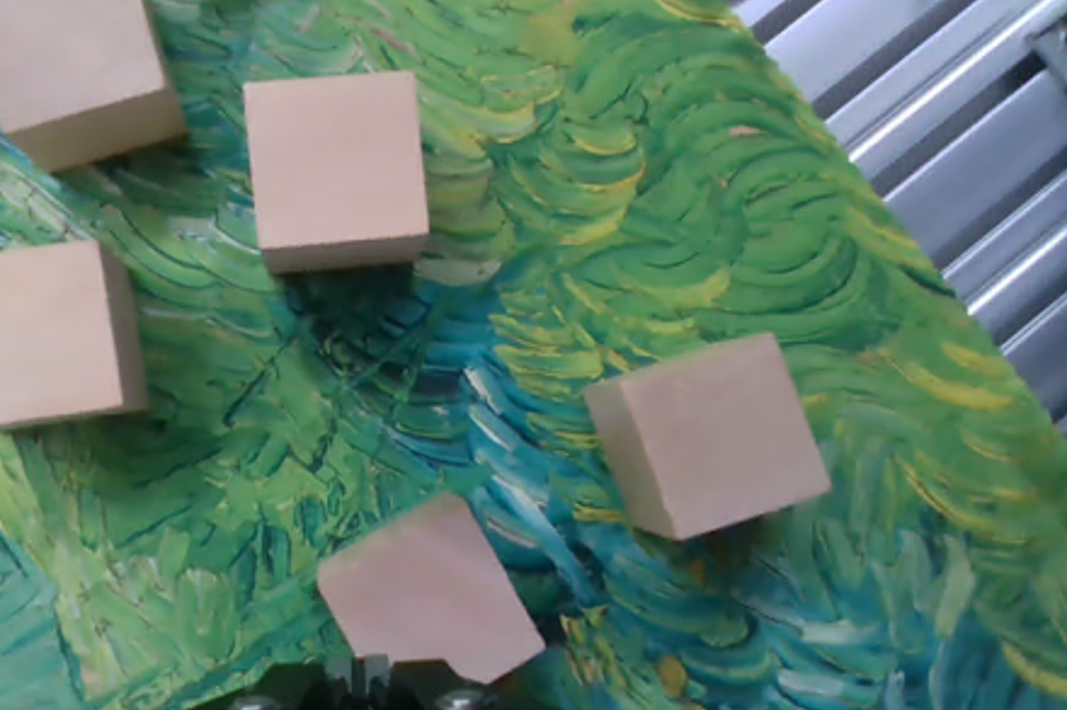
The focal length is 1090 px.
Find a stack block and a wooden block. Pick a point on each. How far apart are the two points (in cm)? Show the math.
Stack block: pixel (335, 153), depth ≈ 38.0 cm
Wooden block: pixel (27, 308), depth ≈ 37.2 cm
Gap across the image ≈ 11.7 cm
Depth gap = 38.0 - 37.2 = 0.8 cm
Total distance = sqrt(gap across the image^2 + depth gap^2) = sqrt(11.7^2 + 0.8^2) = 11.7 cm
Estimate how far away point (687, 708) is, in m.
0.435
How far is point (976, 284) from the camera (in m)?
0.452
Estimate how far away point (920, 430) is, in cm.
44.7
